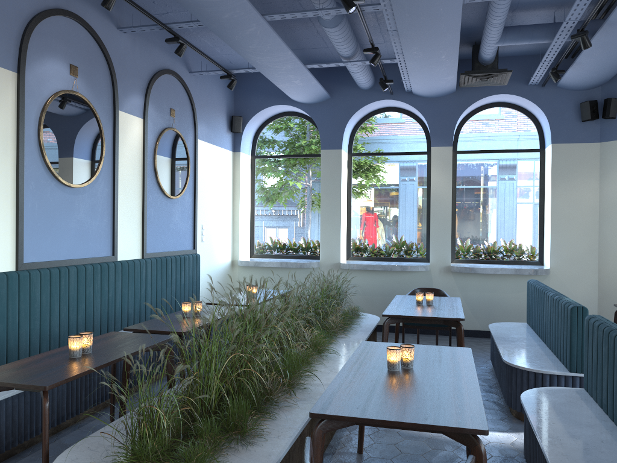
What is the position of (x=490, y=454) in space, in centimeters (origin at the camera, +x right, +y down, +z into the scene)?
(122, 150, 358)

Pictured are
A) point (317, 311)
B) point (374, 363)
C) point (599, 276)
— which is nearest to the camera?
point (374, 363)

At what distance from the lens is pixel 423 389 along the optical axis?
2.52 metres

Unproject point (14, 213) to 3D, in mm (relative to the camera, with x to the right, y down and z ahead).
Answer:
(-2274, -142, 4128)

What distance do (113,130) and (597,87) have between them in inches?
241

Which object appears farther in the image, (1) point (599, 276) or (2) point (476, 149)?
(2) point (476, 149)

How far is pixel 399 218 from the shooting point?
324 inches

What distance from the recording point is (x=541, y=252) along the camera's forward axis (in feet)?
25.3

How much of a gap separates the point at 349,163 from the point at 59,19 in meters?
4.78

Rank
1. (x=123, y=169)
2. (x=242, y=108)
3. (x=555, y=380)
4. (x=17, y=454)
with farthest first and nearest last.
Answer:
(x=242, y=108), (x=123, y=169), (x=555, y=380), (x=17, y=454)

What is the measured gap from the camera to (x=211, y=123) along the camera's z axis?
7578mm

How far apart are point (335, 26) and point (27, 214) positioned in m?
3.38

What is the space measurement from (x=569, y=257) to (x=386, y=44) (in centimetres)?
374

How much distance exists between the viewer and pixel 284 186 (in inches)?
342

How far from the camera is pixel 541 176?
771cm

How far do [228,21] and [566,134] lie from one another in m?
4.83

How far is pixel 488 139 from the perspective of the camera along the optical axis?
25.9ft

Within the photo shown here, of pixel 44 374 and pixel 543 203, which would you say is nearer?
pixel 44 374

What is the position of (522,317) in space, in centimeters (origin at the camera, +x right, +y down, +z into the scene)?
(293, 118, 734)

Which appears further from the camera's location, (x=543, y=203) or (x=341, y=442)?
(x=543, y=203)

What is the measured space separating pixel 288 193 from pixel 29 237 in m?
4.84

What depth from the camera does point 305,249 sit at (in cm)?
861

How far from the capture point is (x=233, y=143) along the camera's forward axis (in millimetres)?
8362
